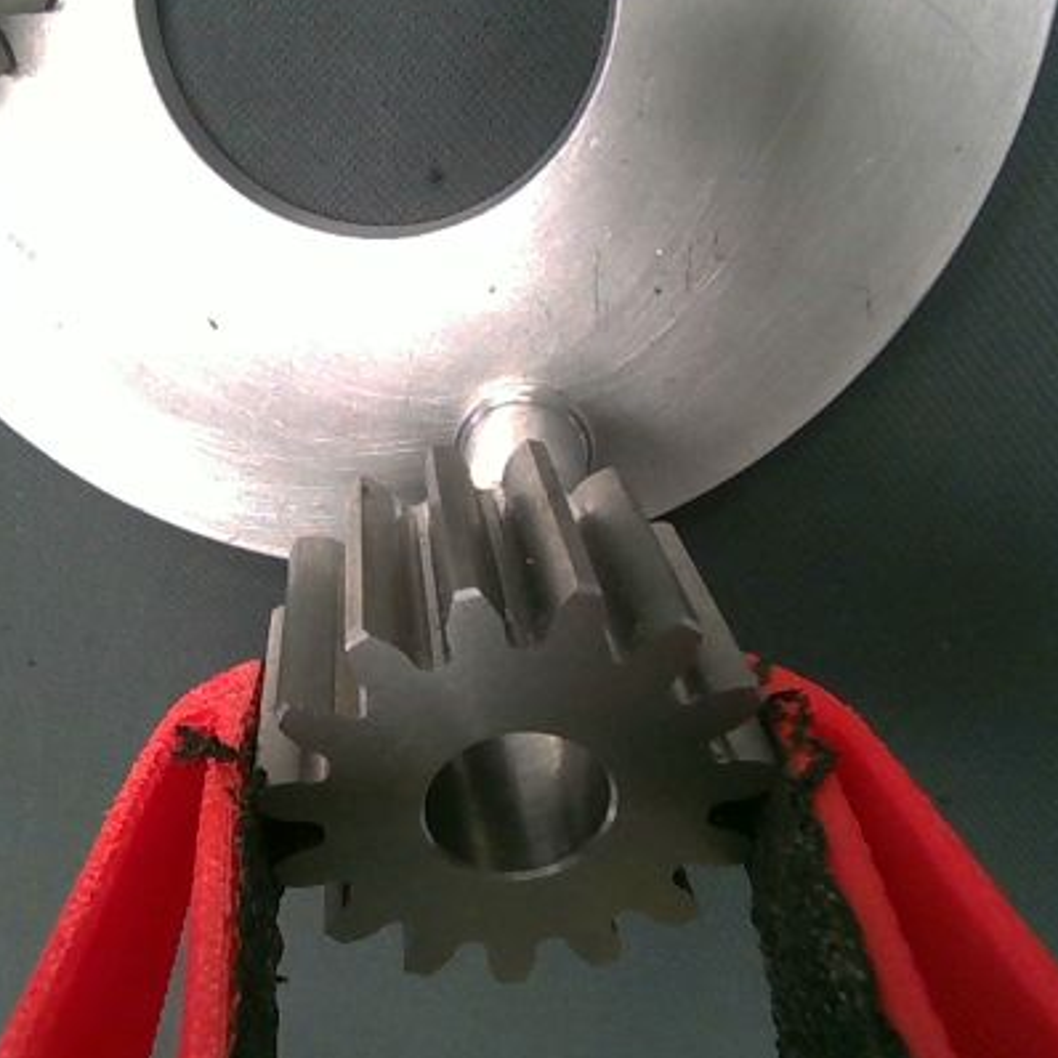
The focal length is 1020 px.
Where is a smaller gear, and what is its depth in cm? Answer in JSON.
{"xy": [509, 719], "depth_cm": 7.7}
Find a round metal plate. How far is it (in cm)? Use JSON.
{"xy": [774, 166], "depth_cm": 11.1}
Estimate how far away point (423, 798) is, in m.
0.08
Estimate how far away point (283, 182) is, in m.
0.12
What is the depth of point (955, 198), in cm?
11.1
